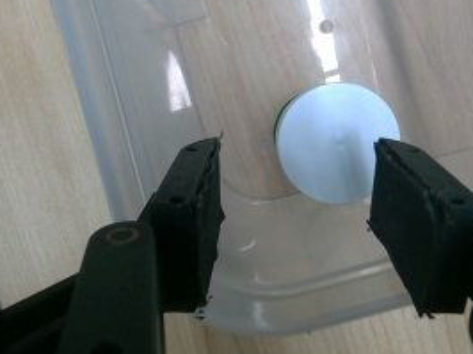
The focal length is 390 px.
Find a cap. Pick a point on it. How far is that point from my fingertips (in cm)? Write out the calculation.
Where the fingertips would meet: pixel (294, 166), depth ≈ 11.2 cm
Cap: pixel (333, 139), depth ≈ 11.0 cm
Forward = object depth - fingertip depth = 11.0 - 11.2 = -0.2 cm
Right of the fingertips ≈ 1.1 cm
Down from the fingertips ≈ -0.8 cm
Distance = sqrt(forward^2 + right^2 + down^2) = sqrt((-0.2)^2 + 1.1^2 + (-0.8)^2) = 1.4 cm
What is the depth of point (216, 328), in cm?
18.0
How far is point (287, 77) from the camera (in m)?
0.181
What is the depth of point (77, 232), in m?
0.187
